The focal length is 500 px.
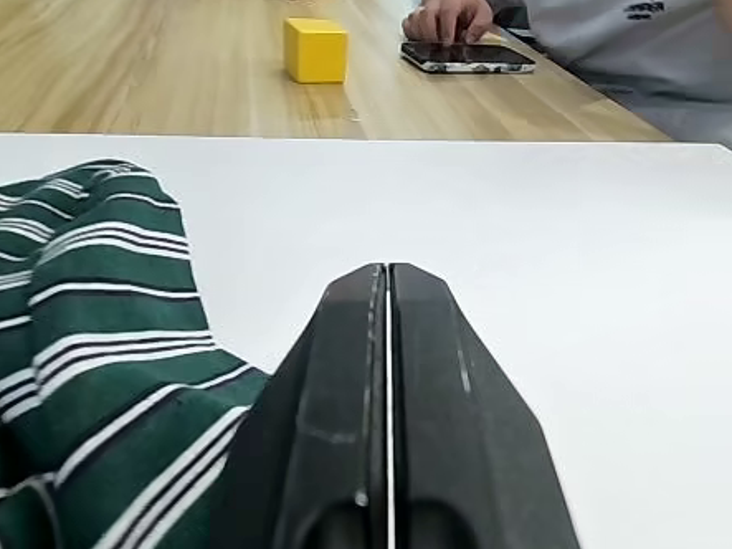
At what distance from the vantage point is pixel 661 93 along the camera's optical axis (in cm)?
56.7

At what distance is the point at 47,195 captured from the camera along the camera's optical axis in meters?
0.208

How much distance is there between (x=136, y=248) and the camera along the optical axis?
0.169 m

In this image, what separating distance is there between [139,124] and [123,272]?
204mm

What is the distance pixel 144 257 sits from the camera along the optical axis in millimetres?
169

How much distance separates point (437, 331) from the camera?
0.232 ft

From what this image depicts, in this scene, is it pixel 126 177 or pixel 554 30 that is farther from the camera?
pixel 554 30

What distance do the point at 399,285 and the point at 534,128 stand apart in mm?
385

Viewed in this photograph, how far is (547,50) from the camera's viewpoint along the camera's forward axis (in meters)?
0.643

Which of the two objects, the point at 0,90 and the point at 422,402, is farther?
the point at 0,90

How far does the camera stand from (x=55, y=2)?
0.509 metres

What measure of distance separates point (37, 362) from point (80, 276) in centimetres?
2.9

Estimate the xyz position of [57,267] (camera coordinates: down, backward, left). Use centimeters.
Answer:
(-0.2, -15.1, 9.2)

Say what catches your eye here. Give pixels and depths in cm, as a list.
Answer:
- yellow block [318,48]: 40.2 cm

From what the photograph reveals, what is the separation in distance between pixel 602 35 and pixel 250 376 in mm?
601

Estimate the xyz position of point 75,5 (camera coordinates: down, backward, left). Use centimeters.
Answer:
(-27.3, -51.2, 29.6)

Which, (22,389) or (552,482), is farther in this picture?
(22,389)

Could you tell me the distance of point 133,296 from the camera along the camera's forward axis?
153 millimetres
